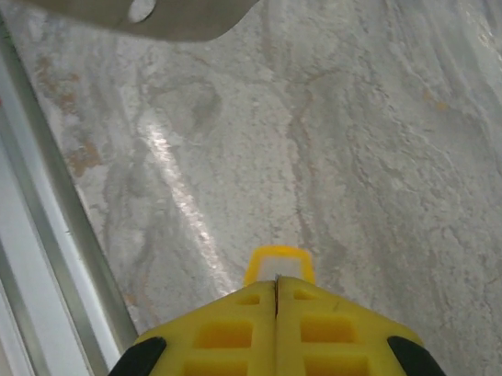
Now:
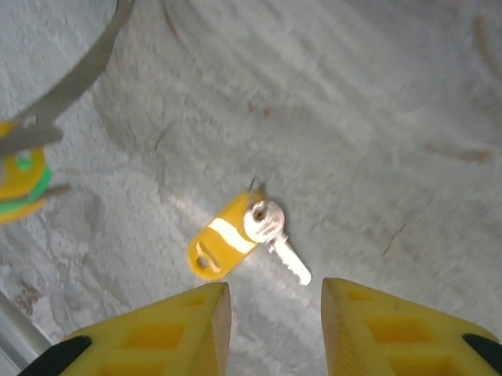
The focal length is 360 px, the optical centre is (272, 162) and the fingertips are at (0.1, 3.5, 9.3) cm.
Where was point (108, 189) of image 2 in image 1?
[233, 96]
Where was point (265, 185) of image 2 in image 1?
[404, 171]
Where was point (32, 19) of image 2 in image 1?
out of view
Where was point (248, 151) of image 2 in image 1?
[403, 132]
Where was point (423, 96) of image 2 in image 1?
out of view
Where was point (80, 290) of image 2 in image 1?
[150, 179]
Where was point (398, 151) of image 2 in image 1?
out of view
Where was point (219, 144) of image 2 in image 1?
[376, 112]
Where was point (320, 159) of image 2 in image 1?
[469, 173]
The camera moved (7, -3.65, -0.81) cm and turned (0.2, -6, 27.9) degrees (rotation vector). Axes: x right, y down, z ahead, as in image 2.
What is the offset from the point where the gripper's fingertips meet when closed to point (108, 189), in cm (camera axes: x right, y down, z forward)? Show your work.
Match in image 1: (233, 96)
Lens distortion: small
With the camera's turn undone = (233, 96) rotated by (-0.2, 6, -27.9) degrees = (244, 115)
Parallax in x = 244 - 108 = 136 px
Pixels from centre = 244 - 272 = -28 px
Depth = (focal length × move right - pixels from centre × move ahead) / parallax = (360 × 7 - (-28) × (-0.81)) / 136 = (2520 - 22.68) / 136 = 2497.32 / 136 = 18.4 cm
Right of the camera = (x - centre x) × depth / focal length = (108 - 272) × 18.4 / 360 = -8.4 cm
Down from the camera = (y - centre y) × depth / focal length = (189 - 162) × 18.4 / 360 = 1.4 cm
Offset = (right, down, depth) - fingertips = (-8.4, 1.4, 18.4) - (0.1, 3.5, 9.3) = (-8.5, -2.1, 9.1) cm
Is that point where the fingertips would close? no
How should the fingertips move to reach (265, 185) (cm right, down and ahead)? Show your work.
Match in image 1: (404, 171)
Lens distortion: small
With the camera's turn undone = (404, 171) rotated by (-0.2, 6, -27.9) degrees = (436, 98)
Parallax in x = 436 - 265 = 171 px
Pixels from centre = 436 - 272 = 164 px
Depth = (focal length × move right - pixels from centre × move ahead) / parallax = (360 × 7 - 164 × (-0.81)) / 171 = (2520 - (-132.84)) / 171 = 2652.84 / 171 = 15.5 cm
Right of the camera = (x - centre x) × depth / focal length = (265 - 272) × 15.5 / 360 = -0.3 cm
Down from the camera = (y - centre y) × depth / focal length = (185 - 162) × 15.5 / 360 = 1.0 cm
Offset = (right, down, depth) - fingertips = (-0.3, 1.0, 15.5) - (0.1, 3.5, 9.3) = (-0.4, -2.5, 6.2) cm
Is that point where the fingertips would close? no
